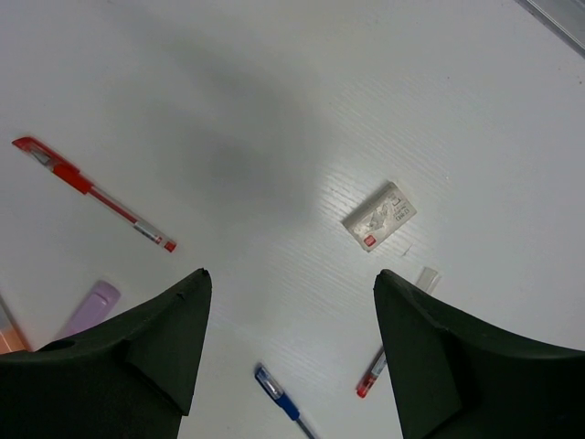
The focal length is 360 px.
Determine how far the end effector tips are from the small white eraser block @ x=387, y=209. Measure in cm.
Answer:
17.2cm
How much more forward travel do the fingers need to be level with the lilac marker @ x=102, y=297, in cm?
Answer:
7.4cm
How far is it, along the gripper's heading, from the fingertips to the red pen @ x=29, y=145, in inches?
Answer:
6.1in
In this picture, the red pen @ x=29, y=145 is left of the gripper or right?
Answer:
left
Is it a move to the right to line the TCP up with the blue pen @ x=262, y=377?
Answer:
nope
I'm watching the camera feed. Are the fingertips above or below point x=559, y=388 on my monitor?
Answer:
above
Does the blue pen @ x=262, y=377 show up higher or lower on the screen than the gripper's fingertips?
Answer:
lower
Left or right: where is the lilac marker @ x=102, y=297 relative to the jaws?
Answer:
left
